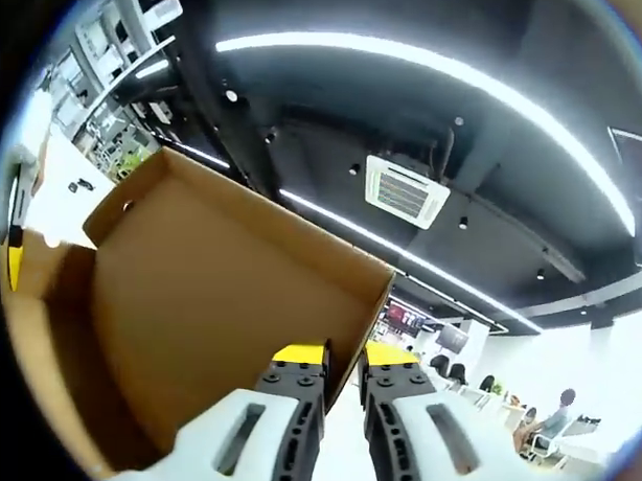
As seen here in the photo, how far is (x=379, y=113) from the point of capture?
6.016ft

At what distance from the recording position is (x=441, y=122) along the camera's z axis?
4.969 ft

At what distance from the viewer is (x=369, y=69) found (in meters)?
1.46

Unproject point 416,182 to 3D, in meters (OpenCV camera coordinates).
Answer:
(0.992, -0.610, 2.098)

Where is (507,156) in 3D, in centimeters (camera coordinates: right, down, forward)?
(159.4, -74.0, 128.9)

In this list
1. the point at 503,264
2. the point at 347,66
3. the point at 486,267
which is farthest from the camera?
the point at 486,267

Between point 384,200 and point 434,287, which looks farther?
point 434,287

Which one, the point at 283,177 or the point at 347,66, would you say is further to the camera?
the point at 283,177

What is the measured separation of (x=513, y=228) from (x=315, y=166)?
110.92 inches

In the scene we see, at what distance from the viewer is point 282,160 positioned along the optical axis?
3.45m

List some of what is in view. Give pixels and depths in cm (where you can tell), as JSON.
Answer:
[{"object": "raised lid", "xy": [225, 300]}, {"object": "dark ceiling", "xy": [403, 122], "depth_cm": 176.7}]

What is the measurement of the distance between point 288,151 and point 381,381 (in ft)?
11.37

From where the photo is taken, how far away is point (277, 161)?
355.5 cm

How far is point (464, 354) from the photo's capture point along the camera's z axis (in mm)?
3588

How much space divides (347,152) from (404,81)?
1.23 meters

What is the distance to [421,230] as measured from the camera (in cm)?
295.1

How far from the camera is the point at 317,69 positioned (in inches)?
67.58

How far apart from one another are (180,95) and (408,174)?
14.696 ft
